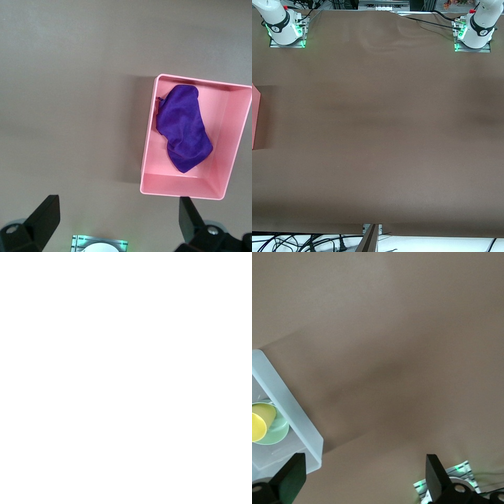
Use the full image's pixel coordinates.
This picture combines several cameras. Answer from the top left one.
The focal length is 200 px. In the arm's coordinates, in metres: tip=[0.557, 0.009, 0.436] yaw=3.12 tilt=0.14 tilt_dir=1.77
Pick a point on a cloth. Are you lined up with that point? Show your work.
Cloth: at (183, 129)
Going straight down, the gripper lands at: (125, 109)
Gap right in the picture ≈ 0.166 m
Gap up in the picture ≈ -0.055 m
Picture right, in the arm's axes = (cos(yaw), sin(yaw)) = (cos(3.12), sin(3.12)) = (-1.000, 0.022)
Picture up, in the arm's axes = (-sin(yaw), cos(yaw)) = (-0.022, -1.000)
Move = gap right · picture right + gap up · picture up = 0.166 · (-1.000, 0.022) + (-0.055) · (-0.022, -1.000) = (-0.165, 0.059) m
Goal = tip + move = (0.557, 0.009) + (-0.165, 0.059) = (0.392, 0.068) m
Length of the move = √((-0.165)² + 0.059²) = 0.175 m
Lined up (within 0.02 m)? 0.175 ≥ 0.02, so no
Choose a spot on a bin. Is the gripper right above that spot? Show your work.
Bin: at (147, 142)
Going straight down, the gripper lands at: (125, 109)
Gap right in the picture ≈ 0.057 m
Gap up in the picture ≈ -0.073 m
Picture right, in the arm's axes = (cos(yaw), sin(yaw)) = (cos(3.12), sin(3.12)) = (-1.000, 0.022)
Picture up, in the arm's axes = (-sin(yaw), cos(yaw)) = (-0.022, -1.000)
Move = gap right · picture right + gap up · picture up = 0.057 · (-1.000, 0.022) + (-0.073) · (-0.022, -1.000) = (-0.055, 0.074) m
Goal = tip + move = (0.557, 0.009) + (-0.055, 0.074) = (0.502, 0.083) m
Length of the move = √((-0.055)² + 0.074²) = 0.092 m
Lined up (within 0.02 m)? 0.092 ≥ 0.02, so no
